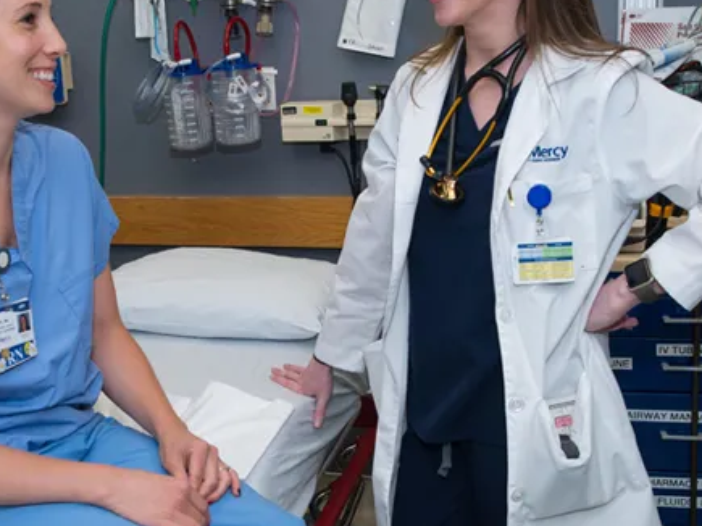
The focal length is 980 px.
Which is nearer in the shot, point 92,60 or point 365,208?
point 365,208

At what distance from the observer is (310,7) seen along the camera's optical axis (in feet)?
8.69

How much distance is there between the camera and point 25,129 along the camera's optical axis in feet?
5.09

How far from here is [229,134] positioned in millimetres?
2685

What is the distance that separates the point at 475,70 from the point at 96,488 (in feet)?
2.81

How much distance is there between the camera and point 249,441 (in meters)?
1.76

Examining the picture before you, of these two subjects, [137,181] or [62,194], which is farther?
[137,181]

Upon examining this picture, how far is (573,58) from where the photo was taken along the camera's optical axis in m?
1.48

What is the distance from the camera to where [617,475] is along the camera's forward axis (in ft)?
5.09

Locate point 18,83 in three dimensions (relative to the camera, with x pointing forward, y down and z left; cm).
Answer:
(138, -26, 48)

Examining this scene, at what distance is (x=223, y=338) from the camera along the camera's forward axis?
7.53ft

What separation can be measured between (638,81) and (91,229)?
2.88 feet

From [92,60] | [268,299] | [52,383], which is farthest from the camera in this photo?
[92,60]

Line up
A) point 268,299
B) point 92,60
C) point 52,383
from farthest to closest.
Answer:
point 92,60 > point 268,299 > point 52,383

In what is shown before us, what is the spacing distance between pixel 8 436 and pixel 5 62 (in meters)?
0.54

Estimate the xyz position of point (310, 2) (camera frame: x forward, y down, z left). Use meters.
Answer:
(2.65, -0.71, 0.11)

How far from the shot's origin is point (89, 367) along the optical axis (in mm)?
1543

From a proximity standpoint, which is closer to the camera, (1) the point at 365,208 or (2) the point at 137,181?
(1) the point at 365,208

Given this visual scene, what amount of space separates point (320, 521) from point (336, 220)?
1030 mm

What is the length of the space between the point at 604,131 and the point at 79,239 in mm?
822

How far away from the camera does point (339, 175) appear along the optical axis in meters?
2.74

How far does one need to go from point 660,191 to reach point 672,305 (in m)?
0.60

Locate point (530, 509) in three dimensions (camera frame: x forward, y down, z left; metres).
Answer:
(1.49, 0.37, -0.27)
